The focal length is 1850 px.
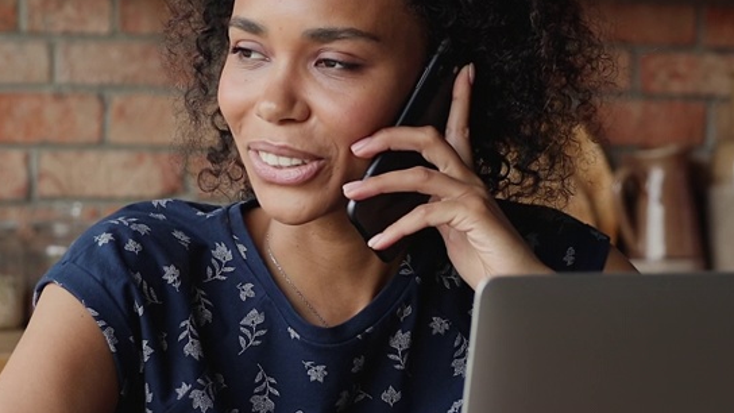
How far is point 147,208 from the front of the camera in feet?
5.47

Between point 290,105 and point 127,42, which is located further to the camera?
point 127,42

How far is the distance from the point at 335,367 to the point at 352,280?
0.11 meters

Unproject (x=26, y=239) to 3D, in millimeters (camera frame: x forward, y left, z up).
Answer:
(2911, 539, -52)

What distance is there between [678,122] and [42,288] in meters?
1.95

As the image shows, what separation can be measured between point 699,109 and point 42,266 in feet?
3.97

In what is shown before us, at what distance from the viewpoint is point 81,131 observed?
117 inches

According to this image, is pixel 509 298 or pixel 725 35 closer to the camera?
pixel 509 298

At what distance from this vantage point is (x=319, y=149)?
155 centimetres

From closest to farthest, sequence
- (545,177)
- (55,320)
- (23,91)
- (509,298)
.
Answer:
(509,298), (55,320), (545,177), (23,91)

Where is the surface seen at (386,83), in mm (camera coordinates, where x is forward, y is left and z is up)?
(1569, -17, 105)

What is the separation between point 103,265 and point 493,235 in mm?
327

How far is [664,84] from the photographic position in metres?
3.29

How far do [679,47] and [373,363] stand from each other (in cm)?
181

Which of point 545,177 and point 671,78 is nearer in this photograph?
point 545,177

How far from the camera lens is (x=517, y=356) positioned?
86 cm

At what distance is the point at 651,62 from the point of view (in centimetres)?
328

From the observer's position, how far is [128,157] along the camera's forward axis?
3007 mm

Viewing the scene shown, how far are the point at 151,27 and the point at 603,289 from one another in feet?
7.27

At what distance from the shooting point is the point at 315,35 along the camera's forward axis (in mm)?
1535

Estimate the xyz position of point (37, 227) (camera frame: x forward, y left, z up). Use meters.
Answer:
(2.93, 0.53, -0.03)

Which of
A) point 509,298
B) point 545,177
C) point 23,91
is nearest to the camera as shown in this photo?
point 509,298

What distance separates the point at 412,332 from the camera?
1645 mm
